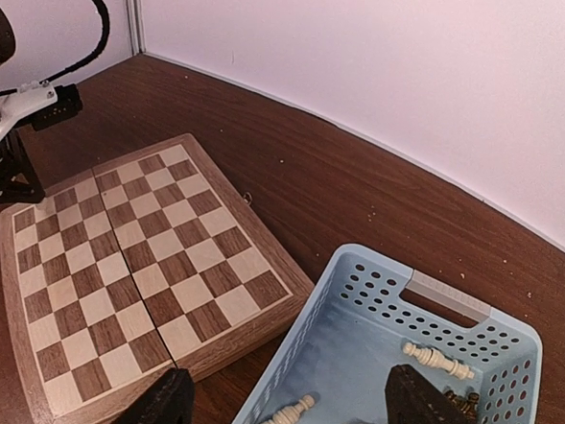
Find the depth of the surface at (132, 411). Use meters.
0.064 meters
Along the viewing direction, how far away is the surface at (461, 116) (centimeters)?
41.8 centimeters
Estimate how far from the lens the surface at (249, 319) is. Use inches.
10.5 inches
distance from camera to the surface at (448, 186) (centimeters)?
45.3 centimeters
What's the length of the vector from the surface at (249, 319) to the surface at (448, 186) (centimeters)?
36.2 centimeters
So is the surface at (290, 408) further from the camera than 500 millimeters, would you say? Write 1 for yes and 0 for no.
0
